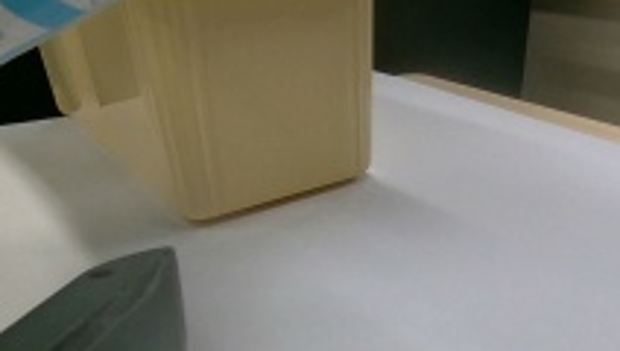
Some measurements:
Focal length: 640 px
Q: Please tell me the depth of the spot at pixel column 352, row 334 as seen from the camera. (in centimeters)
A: 27.3 centimeters.
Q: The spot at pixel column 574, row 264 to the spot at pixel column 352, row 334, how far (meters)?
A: 0.124 meters.
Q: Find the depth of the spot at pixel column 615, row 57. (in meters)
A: 1.687 meters.
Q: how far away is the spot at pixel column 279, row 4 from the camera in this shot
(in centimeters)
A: 36.4 centimeters.
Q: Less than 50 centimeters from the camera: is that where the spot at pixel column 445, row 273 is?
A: Yes.
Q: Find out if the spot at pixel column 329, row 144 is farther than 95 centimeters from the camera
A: No.
